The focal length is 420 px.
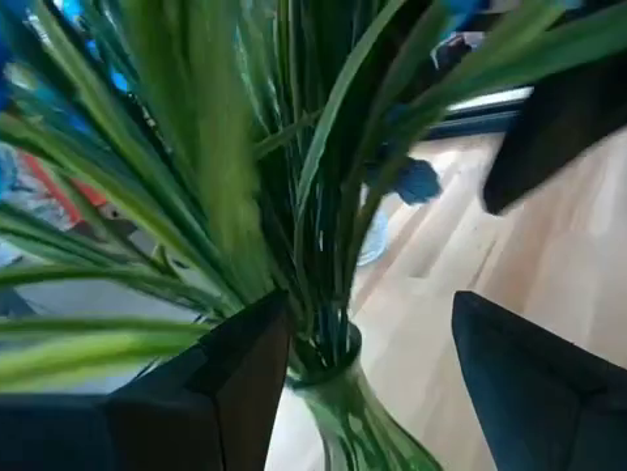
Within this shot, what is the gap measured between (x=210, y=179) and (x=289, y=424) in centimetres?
23.3

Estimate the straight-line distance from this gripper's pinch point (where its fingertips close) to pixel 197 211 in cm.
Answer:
5.7

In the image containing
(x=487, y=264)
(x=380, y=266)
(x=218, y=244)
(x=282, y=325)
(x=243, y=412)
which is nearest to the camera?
(x=243, y=412)

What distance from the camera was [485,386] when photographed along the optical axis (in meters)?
0.085

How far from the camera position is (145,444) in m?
0.039

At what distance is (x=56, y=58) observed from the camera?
0.356 feet

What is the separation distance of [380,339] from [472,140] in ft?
1.310

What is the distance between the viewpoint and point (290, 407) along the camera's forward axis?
0.310 meters

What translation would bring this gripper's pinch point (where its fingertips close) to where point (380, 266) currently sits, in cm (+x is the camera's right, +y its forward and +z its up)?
(5.2, 31.6, -1.1)

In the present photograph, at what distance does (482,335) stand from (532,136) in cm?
5.2

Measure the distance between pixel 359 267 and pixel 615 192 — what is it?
0.254 m

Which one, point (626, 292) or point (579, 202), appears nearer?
point (626, 292)

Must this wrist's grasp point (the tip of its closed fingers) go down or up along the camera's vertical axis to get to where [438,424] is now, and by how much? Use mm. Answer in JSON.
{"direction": "down", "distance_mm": 96}

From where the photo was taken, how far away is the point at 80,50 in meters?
0.108

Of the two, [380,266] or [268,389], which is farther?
[380,266]

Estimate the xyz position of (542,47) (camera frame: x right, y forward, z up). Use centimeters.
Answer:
(5.8, 10.3, 4.7)

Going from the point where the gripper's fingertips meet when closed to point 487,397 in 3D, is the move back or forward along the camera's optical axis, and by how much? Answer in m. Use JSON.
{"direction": "back", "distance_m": 0.024}

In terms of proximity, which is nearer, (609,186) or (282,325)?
(282,325)

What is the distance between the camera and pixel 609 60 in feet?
0.334

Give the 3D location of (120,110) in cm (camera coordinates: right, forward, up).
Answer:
(-4.9, 11.2, 3.2)

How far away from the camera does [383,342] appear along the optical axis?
0.331 metres

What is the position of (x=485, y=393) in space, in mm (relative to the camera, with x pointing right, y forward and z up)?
(36, 85, -33)

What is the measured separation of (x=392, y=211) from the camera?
0.517m

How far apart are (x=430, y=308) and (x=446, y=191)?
21.0 centimetres

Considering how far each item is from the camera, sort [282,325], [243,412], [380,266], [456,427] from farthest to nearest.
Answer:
1. [380,266]
2. [456,427]
3. [282,325]
4. [243,412]

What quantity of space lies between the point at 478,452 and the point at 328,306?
161mm

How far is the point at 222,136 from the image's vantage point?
0.115 m
